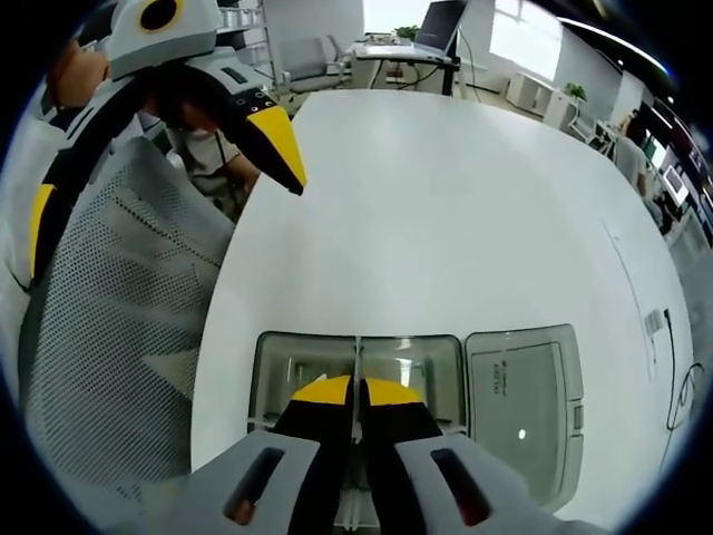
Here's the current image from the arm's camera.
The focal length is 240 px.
**Question:** I'd like the distance from the camera to the surface at (548,280). Use cm.
**Answer:** 18.8

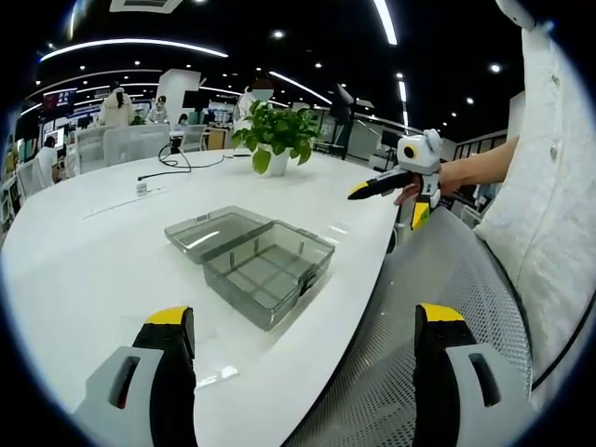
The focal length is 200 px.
**Question:** I'd like the distance from the camera to the potted plant at (275,136). Use cm.
**Answer:** 68.5

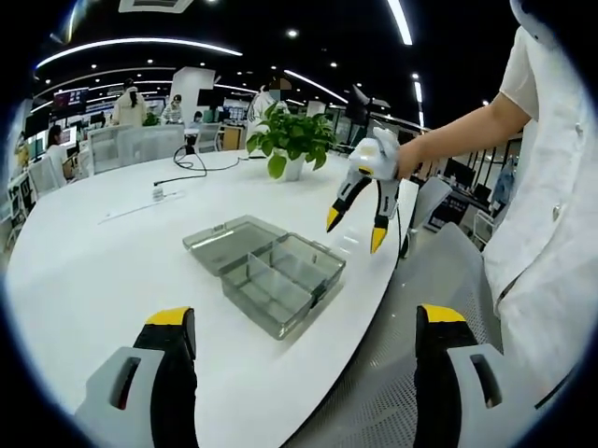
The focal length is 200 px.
**Question:** I'd like the distance from the camera to the plant at (286,140). Use cm.
**Answer:** 69.1

